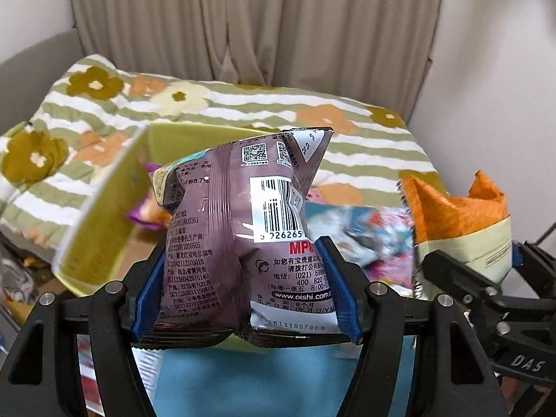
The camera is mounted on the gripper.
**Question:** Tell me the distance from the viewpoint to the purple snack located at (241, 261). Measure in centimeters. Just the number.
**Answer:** 8.7

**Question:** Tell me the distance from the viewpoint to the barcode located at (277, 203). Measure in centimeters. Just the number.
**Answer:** 9.4

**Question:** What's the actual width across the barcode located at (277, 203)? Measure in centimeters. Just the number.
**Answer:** 2.0

